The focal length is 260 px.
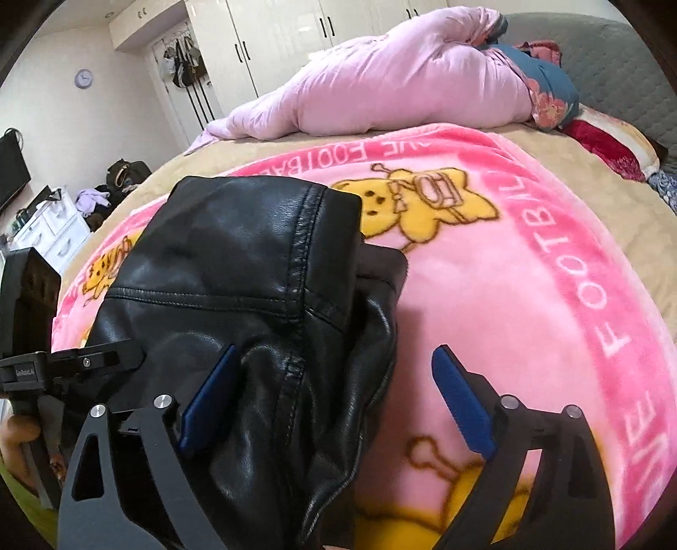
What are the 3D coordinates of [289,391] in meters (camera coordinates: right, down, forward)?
(-0.019, 0.047, 0.099)

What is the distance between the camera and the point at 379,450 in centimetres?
12.7

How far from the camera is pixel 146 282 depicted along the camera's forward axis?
0.436ft

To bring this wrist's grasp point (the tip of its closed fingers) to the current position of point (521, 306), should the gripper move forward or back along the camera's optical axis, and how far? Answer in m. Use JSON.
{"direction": "forward", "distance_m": 0.035}

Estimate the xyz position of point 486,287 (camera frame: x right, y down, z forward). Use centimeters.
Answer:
(12.2, 0.7, 18.6)

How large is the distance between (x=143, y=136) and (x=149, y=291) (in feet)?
10.643

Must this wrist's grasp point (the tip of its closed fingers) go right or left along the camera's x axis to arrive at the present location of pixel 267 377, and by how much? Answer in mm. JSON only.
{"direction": "left", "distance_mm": 30}

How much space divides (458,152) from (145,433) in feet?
1.595

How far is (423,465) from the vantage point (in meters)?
0.114

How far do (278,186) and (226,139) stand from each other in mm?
1341

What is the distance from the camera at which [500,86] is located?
1.420ft

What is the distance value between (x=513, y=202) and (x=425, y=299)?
0.601ft

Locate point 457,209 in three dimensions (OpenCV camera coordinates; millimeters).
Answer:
(135, -76, 261)

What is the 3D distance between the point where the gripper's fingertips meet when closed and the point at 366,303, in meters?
0.028

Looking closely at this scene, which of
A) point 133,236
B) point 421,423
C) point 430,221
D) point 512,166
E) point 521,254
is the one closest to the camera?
point 421,423

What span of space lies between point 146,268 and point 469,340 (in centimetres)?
22.7

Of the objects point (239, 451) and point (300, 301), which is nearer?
point (239, 451)

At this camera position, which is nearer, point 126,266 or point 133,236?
point 126,266

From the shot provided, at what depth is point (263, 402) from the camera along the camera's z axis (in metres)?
0.093

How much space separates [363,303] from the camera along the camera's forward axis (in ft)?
0.427

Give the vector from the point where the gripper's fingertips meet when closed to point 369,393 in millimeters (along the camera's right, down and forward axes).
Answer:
(13, 12, -29)

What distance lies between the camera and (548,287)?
0.166m

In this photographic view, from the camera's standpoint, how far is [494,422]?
62 millimetres

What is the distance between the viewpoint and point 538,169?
0.291 m

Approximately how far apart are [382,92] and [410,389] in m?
0.591

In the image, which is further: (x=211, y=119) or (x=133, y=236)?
(x=211, y=119)

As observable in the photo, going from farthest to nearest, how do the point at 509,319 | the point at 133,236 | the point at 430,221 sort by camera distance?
1. the point at 133,236
2. the point at 430,221
3. the point at 509,319
